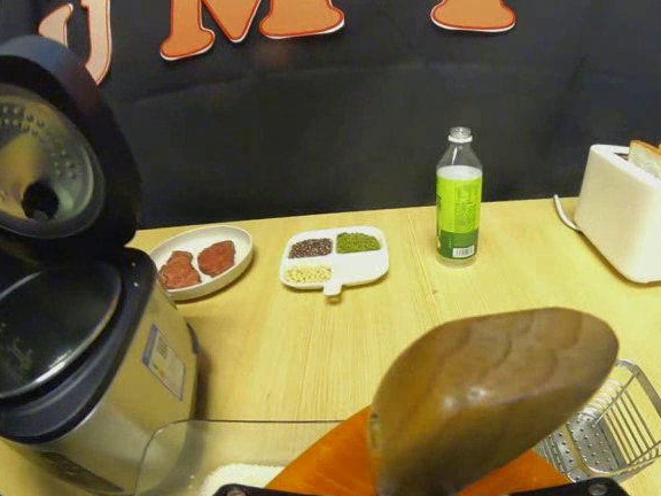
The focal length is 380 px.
Verify: pixel (222, 55) has smaller depth from the camera than pixel (370, 204). Answer: yep
What distance is pixel (308, 43) from the camera at? Measure in centimetres. Answer: 54.9
So how far away from us is pixel (467, 48) in this picture? Measure in centimetres. Answer: 52.3
What's the as-the-crow-flies distance from pixel (343, 86) to pixel (467, 48)? Measure in centimetres. Answer: 23.6
the depth at pixel (187, 105)? Measure in centimetres. Answer: 62.7
Work out how far pixel (550, 102) is from the camera's viewpoint. Measure in centimetres. Answer: 55.3
